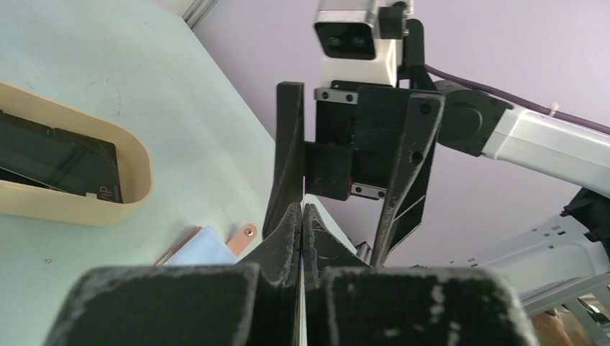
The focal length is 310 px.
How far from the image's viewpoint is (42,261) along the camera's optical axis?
0.765 ft

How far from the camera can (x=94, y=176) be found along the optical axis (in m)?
0.28

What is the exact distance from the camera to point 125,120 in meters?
0.39

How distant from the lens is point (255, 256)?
3.33 inches

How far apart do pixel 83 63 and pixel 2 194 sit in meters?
0.25

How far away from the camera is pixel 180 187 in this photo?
15.59 inches

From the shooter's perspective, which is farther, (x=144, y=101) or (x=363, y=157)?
(x=144, y=101)

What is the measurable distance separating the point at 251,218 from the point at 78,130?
248 millimetres

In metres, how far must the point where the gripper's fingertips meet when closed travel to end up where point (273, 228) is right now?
0.08

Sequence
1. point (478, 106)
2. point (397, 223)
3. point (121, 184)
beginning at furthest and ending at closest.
1. point (121, 184)
2. point (478, 106)
3. point (397, 223)

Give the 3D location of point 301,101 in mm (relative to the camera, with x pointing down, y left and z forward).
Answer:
(-55, 4, 233)

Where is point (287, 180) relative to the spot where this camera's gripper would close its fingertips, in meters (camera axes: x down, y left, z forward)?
(-0.013, 0.013, 0.082)

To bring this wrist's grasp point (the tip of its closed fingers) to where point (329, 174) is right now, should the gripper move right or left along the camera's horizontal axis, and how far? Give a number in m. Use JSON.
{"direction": "right", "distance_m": 0.021}

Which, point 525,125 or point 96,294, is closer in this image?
point 96,294

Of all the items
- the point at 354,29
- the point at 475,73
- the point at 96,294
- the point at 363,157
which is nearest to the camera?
the point at 96,294

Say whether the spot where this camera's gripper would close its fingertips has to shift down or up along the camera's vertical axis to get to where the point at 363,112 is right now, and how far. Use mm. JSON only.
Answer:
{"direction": "up", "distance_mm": 63}

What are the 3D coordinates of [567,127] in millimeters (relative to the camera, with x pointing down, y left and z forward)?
(-44, -250, 293)

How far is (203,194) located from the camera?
0.42 m

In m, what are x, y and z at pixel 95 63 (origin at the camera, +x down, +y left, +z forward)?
(-0.148, 0.284, 0.412)

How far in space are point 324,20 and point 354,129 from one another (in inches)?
3.48

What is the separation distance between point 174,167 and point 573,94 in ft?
2.37

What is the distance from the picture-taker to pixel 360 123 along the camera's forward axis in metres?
0.23

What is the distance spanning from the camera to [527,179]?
24.94 inches

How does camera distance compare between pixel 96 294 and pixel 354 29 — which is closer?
pixel 96 294

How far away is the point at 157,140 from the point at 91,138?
0.11 m

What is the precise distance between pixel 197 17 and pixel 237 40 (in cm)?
12.3

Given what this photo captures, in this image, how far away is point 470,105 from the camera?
278 mm
